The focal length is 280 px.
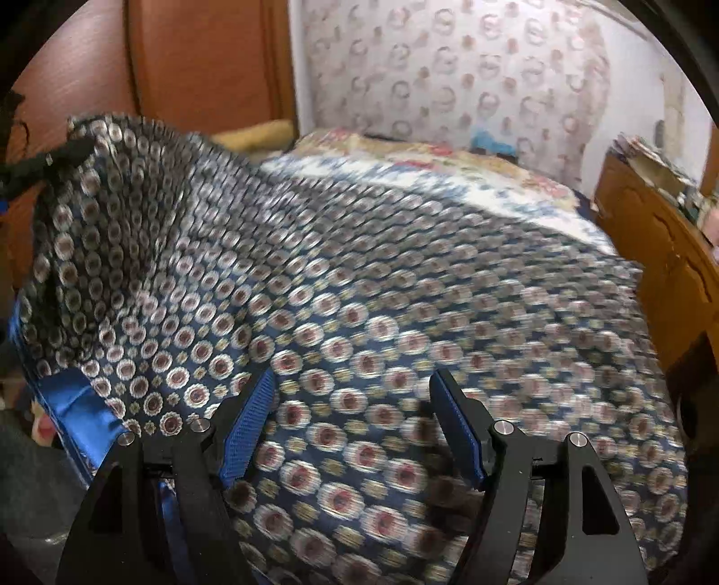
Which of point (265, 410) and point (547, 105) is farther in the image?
point (547, 105)

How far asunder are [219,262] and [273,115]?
131.7cm

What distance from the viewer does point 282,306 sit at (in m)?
0.18

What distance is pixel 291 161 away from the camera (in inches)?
15.33

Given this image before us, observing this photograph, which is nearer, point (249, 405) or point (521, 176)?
point (249, 405)

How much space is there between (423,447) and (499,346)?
0.08 metres

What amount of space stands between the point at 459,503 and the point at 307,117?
2.56 m

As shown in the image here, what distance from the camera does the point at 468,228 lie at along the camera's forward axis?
23.5 cm

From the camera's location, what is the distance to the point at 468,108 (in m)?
1.50

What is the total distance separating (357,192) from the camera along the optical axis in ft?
0.96

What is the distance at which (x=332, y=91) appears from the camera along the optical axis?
1769 millimetres

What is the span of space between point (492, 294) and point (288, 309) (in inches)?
5.57

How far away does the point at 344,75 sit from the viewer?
64.42 inches

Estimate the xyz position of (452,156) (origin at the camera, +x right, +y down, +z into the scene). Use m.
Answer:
(0.489, -0.689, 1.161)

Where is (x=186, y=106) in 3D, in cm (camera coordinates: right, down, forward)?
(-61.5, -70.9, 70.3)

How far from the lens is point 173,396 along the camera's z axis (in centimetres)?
13.4

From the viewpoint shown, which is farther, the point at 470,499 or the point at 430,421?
the point at 430,421

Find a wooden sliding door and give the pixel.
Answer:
(202, 68)
